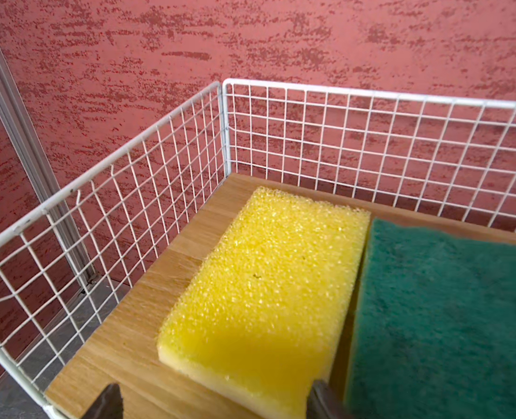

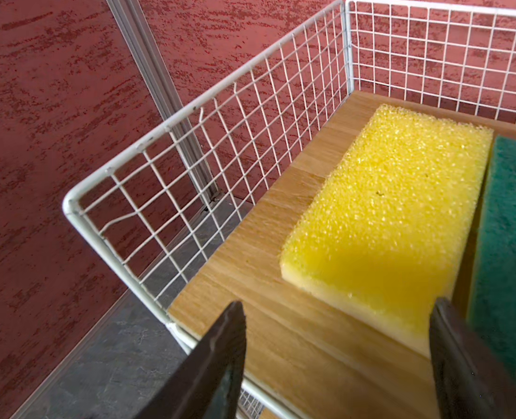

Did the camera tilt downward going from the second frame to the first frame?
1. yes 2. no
2
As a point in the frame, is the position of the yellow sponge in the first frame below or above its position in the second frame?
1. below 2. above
1
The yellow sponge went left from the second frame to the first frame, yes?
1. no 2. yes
2
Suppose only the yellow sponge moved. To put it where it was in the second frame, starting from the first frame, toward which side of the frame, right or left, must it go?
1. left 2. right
2
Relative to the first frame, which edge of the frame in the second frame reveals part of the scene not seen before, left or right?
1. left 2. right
1
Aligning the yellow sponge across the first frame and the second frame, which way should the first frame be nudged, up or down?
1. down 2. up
2
